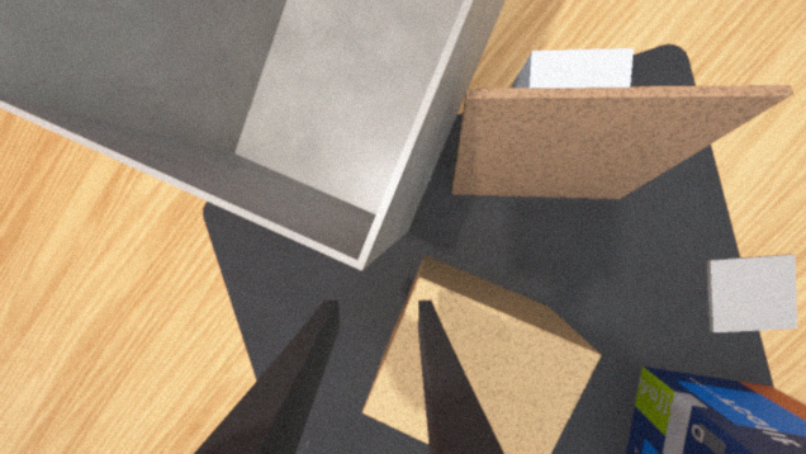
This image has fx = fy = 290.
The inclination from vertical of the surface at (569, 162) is 20 deg.
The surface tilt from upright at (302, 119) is 90 deg.
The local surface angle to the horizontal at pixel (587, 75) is 0 deg.
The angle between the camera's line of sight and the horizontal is 82 deg.
